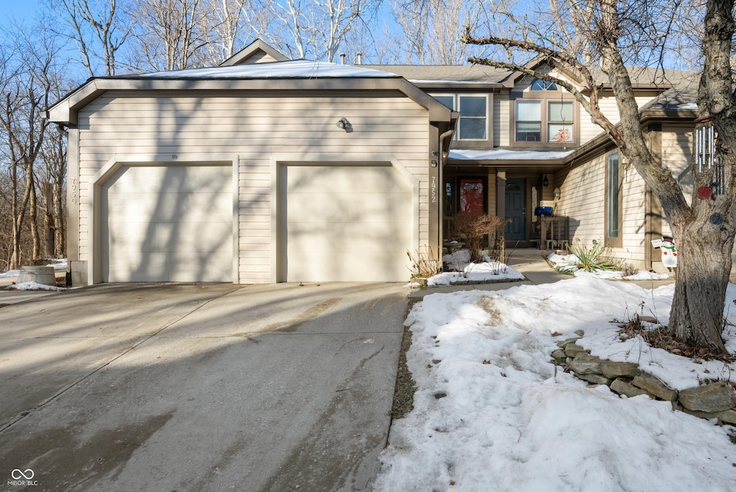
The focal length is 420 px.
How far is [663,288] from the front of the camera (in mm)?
5898

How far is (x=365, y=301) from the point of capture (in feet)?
19.6

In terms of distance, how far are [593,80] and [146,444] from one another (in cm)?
460

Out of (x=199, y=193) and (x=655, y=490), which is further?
(x=199, y=193)

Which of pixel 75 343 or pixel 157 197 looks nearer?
pixel 75 343

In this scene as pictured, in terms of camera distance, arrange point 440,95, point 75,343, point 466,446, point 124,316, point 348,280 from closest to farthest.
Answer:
point 466,446 < point 75,343 < point 124,316 < point 348,280 < point 440,95

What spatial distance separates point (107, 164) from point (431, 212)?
588 cm

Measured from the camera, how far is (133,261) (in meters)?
7.82

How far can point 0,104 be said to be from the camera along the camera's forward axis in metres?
17.0

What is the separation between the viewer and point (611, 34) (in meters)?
3.72

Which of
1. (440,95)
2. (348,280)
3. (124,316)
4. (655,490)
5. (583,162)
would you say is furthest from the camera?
(440,95)

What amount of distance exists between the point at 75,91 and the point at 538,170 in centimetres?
1208

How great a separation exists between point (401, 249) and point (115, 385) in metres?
5.08

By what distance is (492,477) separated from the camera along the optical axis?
2246mm

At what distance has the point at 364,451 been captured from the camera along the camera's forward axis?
2.60 metres

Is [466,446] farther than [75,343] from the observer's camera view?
No

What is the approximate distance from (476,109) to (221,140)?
8881mm

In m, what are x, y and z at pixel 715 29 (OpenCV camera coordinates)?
(2.81, -1.75, 3.42)

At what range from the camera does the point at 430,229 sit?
7.54m

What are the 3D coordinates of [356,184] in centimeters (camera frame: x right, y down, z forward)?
(-22, -112, 773)

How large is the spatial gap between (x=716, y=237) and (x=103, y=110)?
9.04 metres

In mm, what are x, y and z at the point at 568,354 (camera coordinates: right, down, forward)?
(1714, 932, 3627)

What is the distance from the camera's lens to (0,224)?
65.9ft
